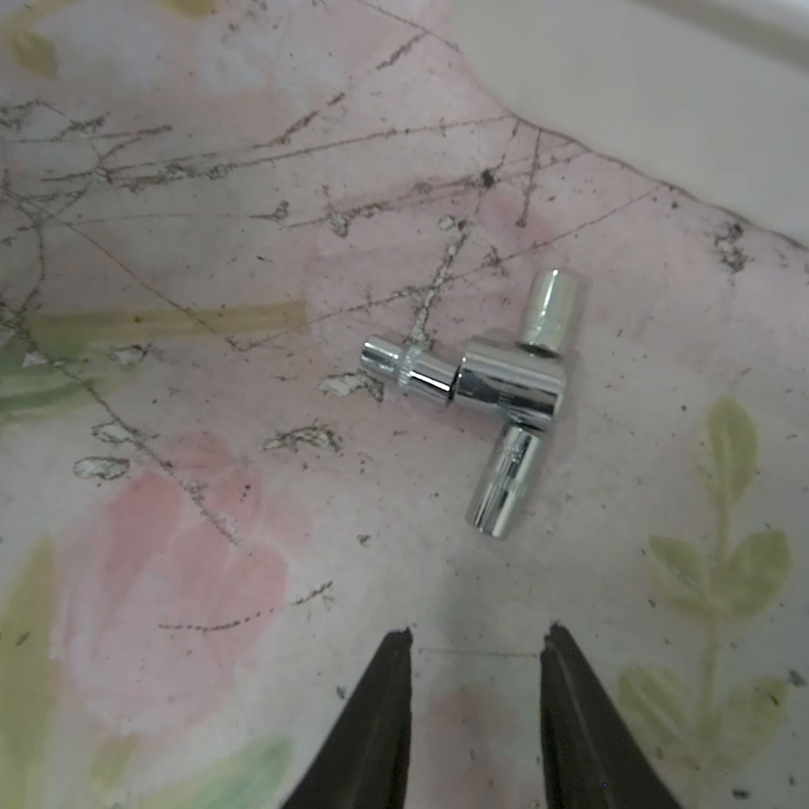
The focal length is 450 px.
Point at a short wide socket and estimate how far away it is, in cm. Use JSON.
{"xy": [506, 481], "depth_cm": 11.5}
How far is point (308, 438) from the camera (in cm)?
12.6
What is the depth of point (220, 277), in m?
0.133
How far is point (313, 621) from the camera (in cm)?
12.0
